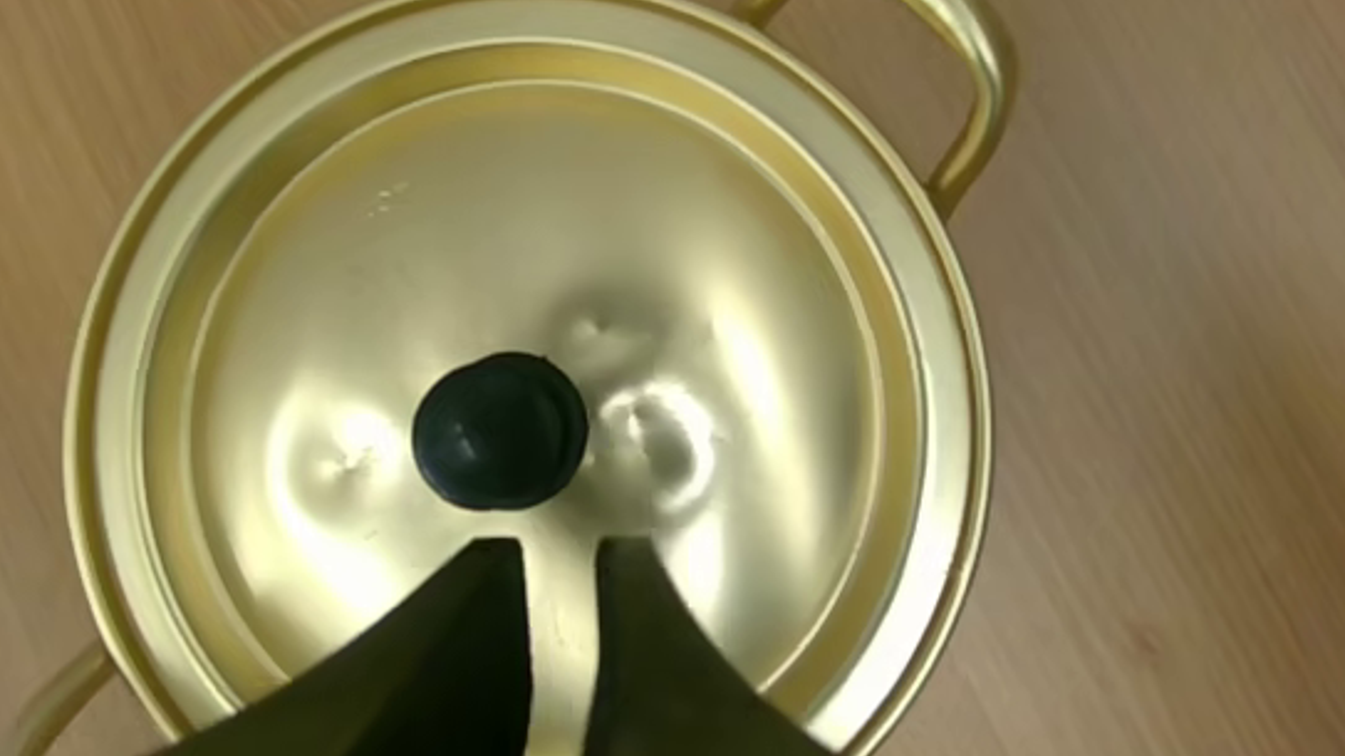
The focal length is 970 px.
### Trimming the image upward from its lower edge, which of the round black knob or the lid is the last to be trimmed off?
the lid

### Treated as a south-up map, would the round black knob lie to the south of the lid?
no

